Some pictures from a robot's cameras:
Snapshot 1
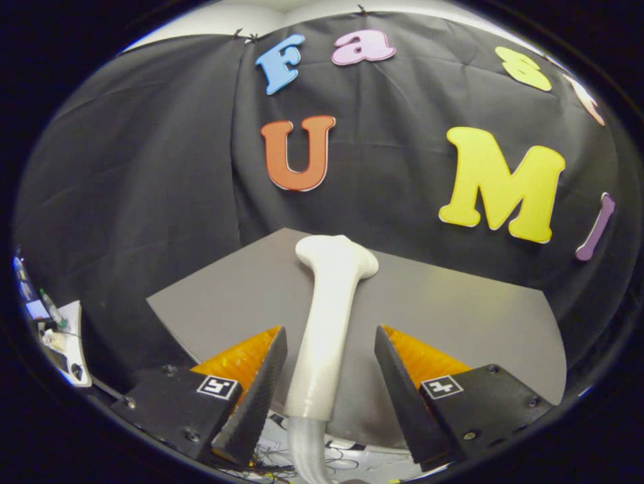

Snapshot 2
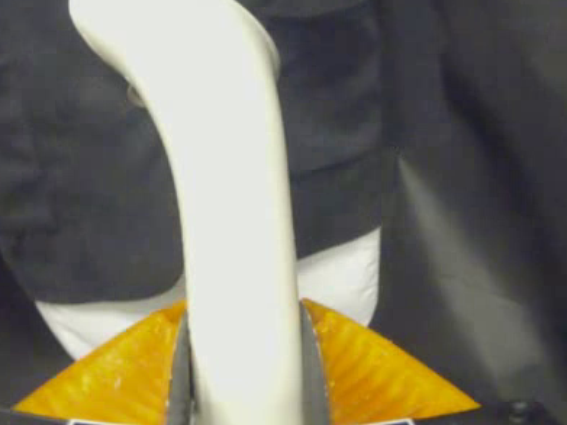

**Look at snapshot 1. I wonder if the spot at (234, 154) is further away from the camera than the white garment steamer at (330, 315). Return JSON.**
{"answer": true}

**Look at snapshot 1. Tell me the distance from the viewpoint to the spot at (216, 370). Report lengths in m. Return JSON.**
{"answer_m": 0.082}

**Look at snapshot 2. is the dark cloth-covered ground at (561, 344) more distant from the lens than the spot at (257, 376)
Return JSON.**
{"answer": true}

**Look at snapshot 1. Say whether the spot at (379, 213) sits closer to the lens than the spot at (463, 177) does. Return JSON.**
{"answer": false}

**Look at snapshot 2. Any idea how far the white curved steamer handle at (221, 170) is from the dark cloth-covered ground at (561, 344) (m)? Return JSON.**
{"answer_m": 0.776}

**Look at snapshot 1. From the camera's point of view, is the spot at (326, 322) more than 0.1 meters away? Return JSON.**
{"answer": true}

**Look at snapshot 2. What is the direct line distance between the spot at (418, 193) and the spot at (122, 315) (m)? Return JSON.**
{"answer_m": 0.644}

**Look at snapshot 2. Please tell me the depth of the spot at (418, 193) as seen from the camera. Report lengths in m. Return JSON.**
{"answer_m": 0.871}

